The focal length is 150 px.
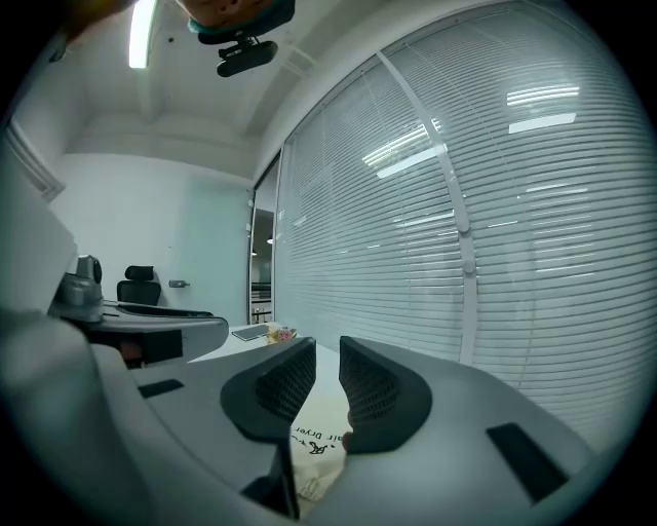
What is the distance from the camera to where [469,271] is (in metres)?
0.306

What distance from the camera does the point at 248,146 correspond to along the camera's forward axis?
2012 millimetres

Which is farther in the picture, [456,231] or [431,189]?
[431,189]

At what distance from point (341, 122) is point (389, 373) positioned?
1083mm

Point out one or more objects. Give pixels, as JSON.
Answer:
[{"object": "bag", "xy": [314, 448]}]

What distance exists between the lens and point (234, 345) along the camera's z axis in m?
0.586

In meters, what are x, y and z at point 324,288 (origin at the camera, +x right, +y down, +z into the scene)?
(-0.020, 0.123, 0.709)

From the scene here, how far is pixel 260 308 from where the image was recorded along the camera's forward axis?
78.70 inches

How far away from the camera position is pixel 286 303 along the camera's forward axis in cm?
96.0

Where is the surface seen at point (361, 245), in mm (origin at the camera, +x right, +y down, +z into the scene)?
(124, -63, 576)

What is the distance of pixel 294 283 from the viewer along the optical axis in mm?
913

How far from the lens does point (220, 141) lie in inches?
66.68

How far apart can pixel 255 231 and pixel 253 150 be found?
1.426 meters

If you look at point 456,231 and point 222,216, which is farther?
point 222,216

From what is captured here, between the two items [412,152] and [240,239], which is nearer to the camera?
[412,152]

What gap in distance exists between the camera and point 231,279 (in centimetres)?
170.5

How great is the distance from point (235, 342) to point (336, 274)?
0.580 metres

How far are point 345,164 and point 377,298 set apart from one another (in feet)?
2.036
